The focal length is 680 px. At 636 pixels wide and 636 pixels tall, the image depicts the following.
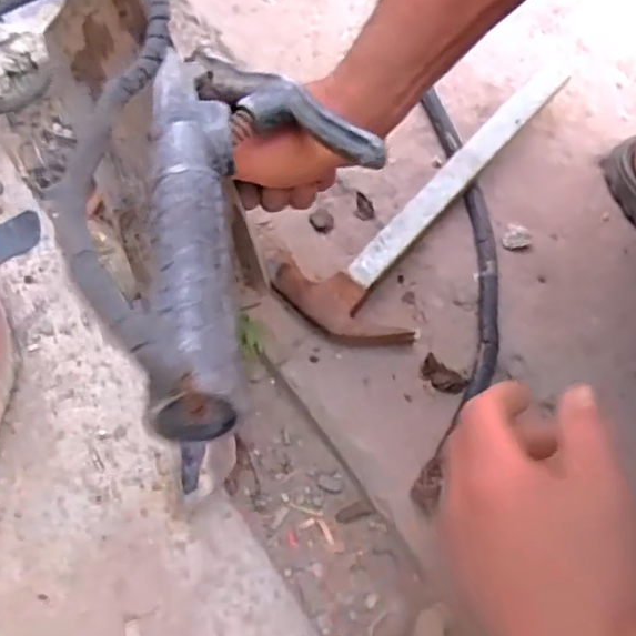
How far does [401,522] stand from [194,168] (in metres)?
0.304

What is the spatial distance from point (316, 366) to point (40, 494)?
8.76 inches

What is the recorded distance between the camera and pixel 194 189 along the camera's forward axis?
0.319 meters

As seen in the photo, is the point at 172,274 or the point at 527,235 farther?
the point at 527,235

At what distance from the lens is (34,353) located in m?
0.530

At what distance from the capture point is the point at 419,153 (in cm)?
62.7

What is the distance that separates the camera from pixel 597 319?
57.2 cm

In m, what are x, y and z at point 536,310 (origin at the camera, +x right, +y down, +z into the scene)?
(0.182, -0.006, 0.566)

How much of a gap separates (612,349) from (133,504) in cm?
39.8

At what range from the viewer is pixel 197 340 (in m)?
0.255

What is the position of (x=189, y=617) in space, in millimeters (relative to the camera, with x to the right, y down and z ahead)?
(-86, 200, 454)

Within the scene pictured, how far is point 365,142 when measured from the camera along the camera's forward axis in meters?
0.319

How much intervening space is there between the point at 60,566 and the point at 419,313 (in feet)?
1.079

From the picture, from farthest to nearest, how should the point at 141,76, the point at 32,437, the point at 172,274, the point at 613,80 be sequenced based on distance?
the point at 613,80 > the point at 32,437 > the point at 141,76 > the point at 172,274

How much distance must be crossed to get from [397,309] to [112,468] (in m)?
0.257

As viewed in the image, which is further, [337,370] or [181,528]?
[337,370]

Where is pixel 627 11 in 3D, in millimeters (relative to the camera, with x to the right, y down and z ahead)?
(310, -307, 682)

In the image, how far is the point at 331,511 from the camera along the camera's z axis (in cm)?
51.8

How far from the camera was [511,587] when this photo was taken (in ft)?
0.914

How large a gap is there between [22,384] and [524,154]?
47.2cm

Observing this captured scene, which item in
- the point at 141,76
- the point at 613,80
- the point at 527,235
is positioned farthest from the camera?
the point at 613,80

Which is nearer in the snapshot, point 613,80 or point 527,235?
point 527,235

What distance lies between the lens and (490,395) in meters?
0.327
